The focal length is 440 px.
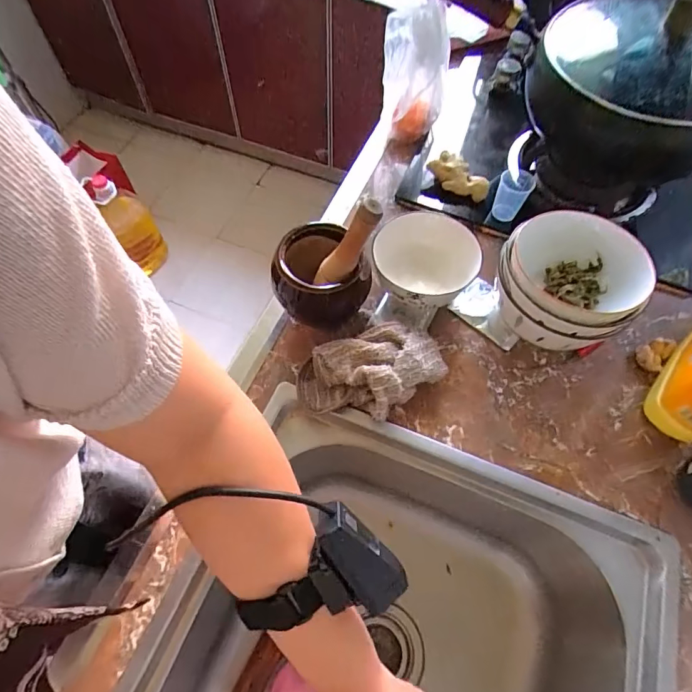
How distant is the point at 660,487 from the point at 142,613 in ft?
1.688

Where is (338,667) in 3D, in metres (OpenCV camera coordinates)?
(-0.005, 0.215, 0.296)

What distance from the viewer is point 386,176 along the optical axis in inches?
27.06

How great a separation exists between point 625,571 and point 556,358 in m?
0.223

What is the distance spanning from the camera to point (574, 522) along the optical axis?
17.16 inches

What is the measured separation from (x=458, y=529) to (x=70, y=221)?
530 millimetres

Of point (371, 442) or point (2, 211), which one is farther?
point (371, 442)

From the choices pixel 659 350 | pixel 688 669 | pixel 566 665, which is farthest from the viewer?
pixel 659 350

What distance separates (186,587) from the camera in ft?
1.308

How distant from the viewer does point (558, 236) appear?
0.491 metres

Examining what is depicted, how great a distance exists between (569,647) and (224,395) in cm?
47.0

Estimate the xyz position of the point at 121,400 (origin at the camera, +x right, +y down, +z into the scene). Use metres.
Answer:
(-0.104, 0.025, 0.206)

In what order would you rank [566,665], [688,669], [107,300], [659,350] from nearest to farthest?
[107,300]
[688,669]
[566,665]
[659,350]

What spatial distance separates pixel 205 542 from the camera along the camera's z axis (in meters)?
0.280

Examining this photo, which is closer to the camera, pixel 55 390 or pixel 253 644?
pixel 55 390

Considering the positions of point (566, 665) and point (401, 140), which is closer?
point (566, 665)

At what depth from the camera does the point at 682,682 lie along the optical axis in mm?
380

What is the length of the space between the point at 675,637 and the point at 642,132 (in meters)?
0.577

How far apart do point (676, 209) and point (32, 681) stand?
0.843 metres

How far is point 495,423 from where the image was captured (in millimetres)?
484

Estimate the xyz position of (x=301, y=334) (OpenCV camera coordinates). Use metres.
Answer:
(-0.053, -0.014, 0.537)

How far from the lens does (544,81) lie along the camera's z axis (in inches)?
22.23

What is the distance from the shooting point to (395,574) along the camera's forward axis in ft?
0.927
